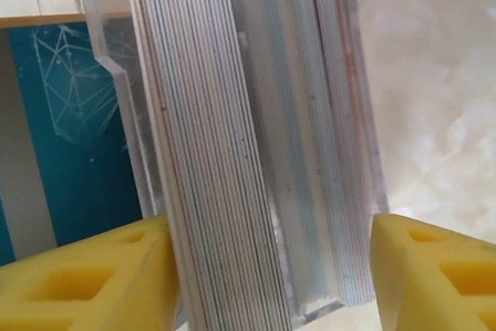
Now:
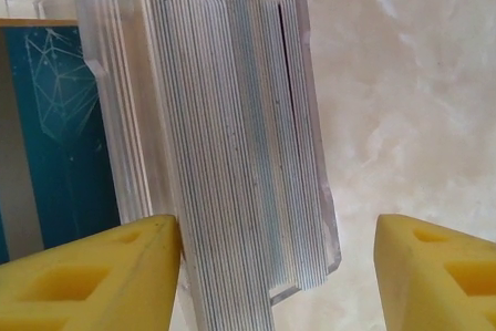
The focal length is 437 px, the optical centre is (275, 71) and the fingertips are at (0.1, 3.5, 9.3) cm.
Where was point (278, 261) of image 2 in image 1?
[317, 274]
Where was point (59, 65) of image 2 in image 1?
[74, 64]
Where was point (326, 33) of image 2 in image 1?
[397, 11]
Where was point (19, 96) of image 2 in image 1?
[26, 96]
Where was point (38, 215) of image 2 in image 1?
[51, 219]
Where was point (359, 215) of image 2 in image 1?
[438, 213]
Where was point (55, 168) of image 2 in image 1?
[72, 171]
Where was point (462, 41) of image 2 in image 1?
out of view
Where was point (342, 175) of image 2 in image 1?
[418, 170]
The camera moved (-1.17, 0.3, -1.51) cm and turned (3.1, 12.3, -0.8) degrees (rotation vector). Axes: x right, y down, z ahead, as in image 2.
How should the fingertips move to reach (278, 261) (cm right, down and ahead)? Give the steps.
In image 1: (317, 274)
Lens distortion: small
Corrected for the turn = (317, 274) rotated by (-3.1, -12.3, 0.8) degrees = (220, 304)
Shift in x = 220 − 278 = -58 px
Pixels from centre = 220 − 275 = -55 px
Depth = (focal length × move right − pixels from centre × move ahead) ÷ shift = (437 × (-1.17) − (-55) × (-1.51)) ÷ (-58) = (-511.29 − 83.05) ÷ (-58) = -594.34 ÷ (-58) = 10.2 cm
Right of the camera = (x − centre x) × depth ÷ focal length = (278 − 275) × 10.2 ÷ 437 = 0.1 cm
Down from the camera = (y − centre y) × depth ÷ focal length = (261 − 71) × 10.2 ÷ 437 = 4.4 cm
Offset = (right, down, depth) − fingertips = (0.1, 4.4, 10.2) − (0.1, 3.5, 9.3) = (0.0, 0.9, 0.9) cm
Between the fingers? maybe
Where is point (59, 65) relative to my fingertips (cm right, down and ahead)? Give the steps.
In image 1: (74, 64)
Lens distortion: small
Corrected for the turn = (74, 64) rotated by (-3.1, -12.3, 0.8) degrees = (-54, 85)
Shift in x = -54 − 59 = -113 px
Pixels from centre = -54 − 275 = -329 px
Depth = (focal length × move right − pixels from centre × move ahead) ÷ shift = (437 × (-1.17) − (-329) × (-1.51)) ÷ (-113) = (-511.29 − 496.79) ÷ (-113) = -1008.08 ÷ (-113) = 8.9 cm
Right of the camera = (x − centre x) × depth ÷ focal length = (59 − 275) × 8.9 ÷ 437 = -4.4 cm
Down from the camera = (y − centre y) × depth ÷ focal length = (65 − 71) × 8.9 ÷ 437 = -0.1 cm
Offset = (right, down, depth) − fingertips = (-4.4, -0.1, 8.9) − (0.1, 3.5, 9.3) = (-4.5, -3.6, -0.4) cm
Between the fingers? no
